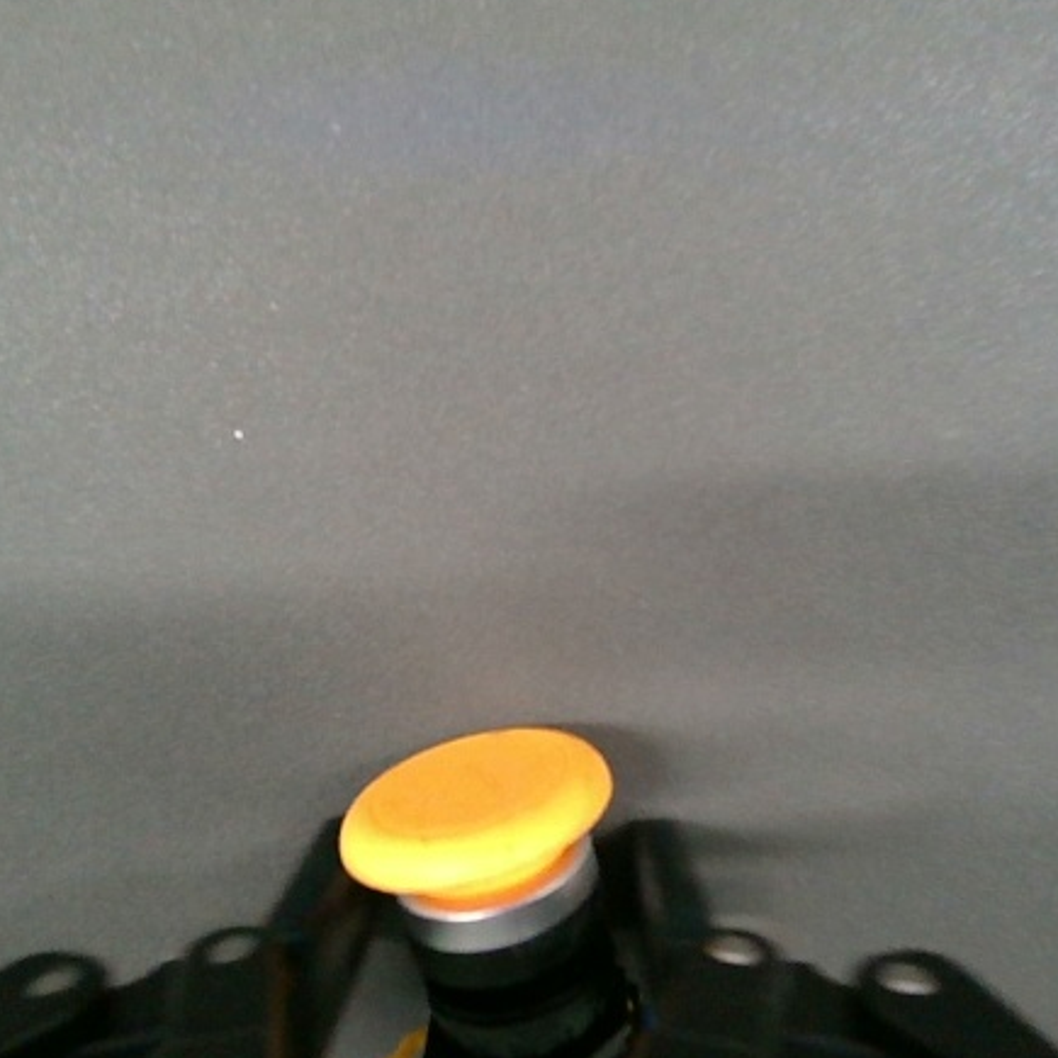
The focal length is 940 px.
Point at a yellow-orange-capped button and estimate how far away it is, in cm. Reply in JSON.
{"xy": [468, 825], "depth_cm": 12.8}
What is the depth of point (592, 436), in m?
0.145
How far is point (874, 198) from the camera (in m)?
0.138
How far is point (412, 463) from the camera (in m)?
0.146
